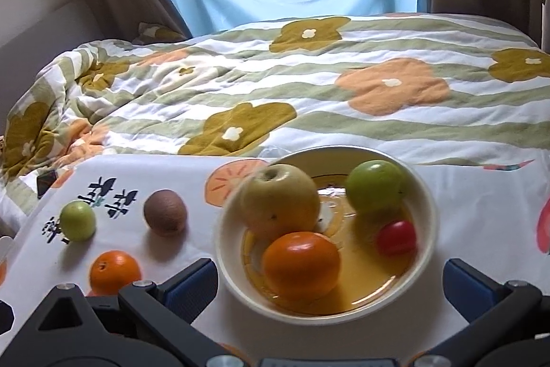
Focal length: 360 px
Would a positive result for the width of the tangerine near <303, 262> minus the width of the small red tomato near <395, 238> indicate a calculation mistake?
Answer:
no
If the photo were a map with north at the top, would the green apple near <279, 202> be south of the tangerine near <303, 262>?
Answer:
no
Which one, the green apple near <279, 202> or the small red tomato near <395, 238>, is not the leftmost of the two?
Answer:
the small red tomato
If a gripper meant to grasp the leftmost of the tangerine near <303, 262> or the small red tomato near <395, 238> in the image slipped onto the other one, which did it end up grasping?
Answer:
the small red tomato
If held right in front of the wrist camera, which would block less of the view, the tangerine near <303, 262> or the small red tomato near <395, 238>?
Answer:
the small red tomato
